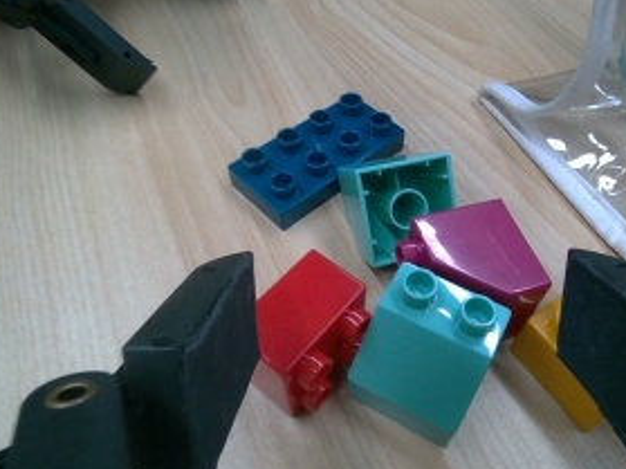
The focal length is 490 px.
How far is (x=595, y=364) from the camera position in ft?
0.26

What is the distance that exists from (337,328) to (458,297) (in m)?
0.03

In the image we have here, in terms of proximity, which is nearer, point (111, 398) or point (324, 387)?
point (111, 398)

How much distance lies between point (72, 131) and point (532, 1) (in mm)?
247

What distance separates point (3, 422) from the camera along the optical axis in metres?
0.14

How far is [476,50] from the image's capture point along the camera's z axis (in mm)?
240

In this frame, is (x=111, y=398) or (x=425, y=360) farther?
(x=425, y=360)

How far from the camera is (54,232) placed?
180 mm

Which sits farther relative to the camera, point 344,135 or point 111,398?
point 344,135

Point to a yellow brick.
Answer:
(555,366)

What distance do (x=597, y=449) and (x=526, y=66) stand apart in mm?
180

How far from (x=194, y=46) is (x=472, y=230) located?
17.8 centimetres

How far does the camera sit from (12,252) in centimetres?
17.6

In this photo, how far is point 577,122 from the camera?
0.20m

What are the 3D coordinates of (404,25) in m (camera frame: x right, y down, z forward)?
(0.049, -0.110, 0.255)

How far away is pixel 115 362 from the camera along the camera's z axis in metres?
0.15

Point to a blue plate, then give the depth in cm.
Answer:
(317,160), 18.2 cm

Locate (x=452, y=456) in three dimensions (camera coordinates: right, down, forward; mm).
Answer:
(38, 60, 127)

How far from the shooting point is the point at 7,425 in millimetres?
140
